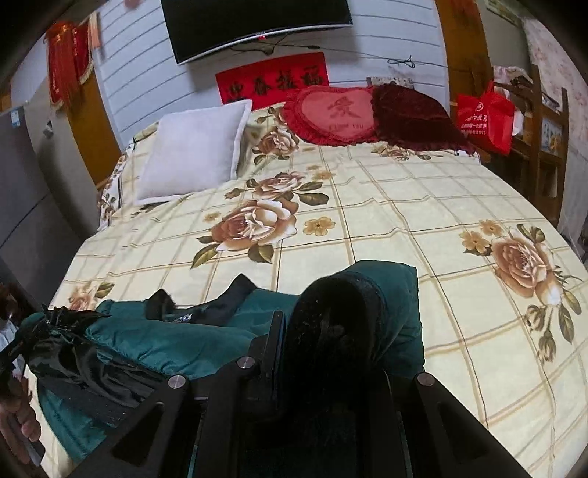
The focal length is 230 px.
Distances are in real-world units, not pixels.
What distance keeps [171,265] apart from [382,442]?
43.6 centimetres

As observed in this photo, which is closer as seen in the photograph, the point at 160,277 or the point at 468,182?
the point at 160,277

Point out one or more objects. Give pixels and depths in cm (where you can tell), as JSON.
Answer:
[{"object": "red bag", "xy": [485, 118]}, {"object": "red heart cushion", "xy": [338, 114], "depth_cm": 77.3}, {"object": "dark red cushion", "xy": [412, 114], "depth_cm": 75.6}]

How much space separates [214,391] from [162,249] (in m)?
0.466

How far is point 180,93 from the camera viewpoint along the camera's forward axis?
2.449ft

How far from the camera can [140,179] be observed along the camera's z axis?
2.134ft

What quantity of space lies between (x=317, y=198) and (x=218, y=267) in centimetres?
23.9

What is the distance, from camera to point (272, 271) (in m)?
0.326

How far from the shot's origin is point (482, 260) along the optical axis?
252mm

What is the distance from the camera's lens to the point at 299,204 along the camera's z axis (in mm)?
445

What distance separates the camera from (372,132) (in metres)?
0.769

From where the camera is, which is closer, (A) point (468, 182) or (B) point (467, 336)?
(B) point (467, 336)

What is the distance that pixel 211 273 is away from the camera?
0.350 m

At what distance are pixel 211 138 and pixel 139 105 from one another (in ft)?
2.134

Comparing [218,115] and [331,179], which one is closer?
[331,179]

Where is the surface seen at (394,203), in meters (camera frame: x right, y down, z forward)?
(0.185, -0.109, 0.391)

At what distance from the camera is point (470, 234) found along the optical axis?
11.60 inches

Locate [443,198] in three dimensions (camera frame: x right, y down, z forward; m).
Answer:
(0.298, -0.126, 0.378)
